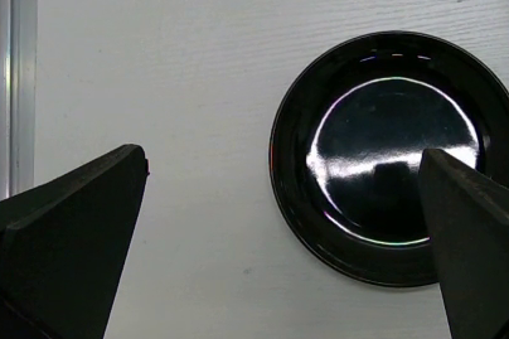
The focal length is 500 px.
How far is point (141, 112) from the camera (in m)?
0.343
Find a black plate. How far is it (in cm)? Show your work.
Position in the image: (391, 95)
Opposite edges: (304, 244), (480, 62)
Size in pixels = √((480 - 304)² + (244 - 62)²) = 253 px
Actual size ≈ 15.0 cm
Distance from the camera = focal length · actual size / size in pixels = 500 · 15.0 / 253 = 29.6 cm
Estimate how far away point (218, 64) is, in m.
0.338
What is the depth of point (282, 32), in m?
0.334
